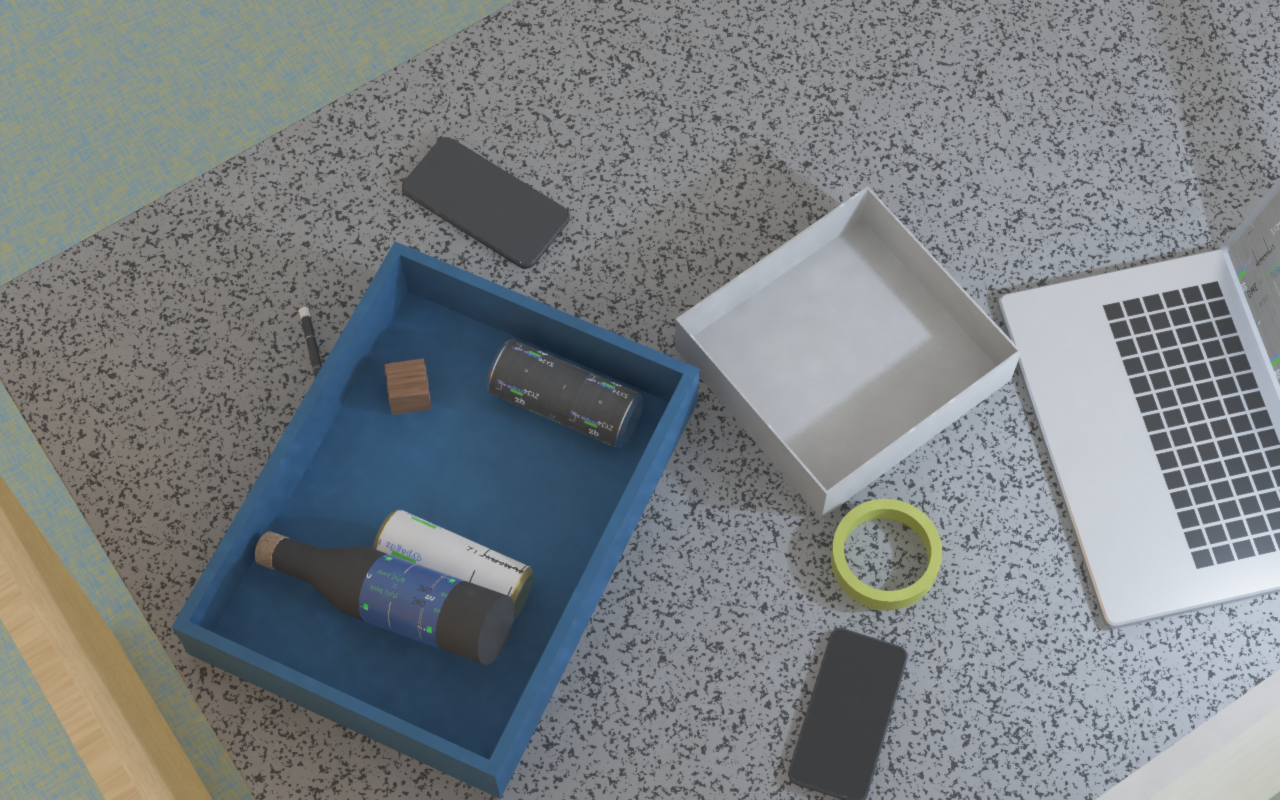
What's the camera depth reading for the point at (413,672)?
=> about 185 centimeters
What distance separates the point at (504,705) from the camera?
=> about 184 centimeters
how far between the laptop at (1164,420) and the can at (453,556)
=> about 65 centimeters
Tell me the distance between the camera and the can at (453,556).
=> about 184 centimeters
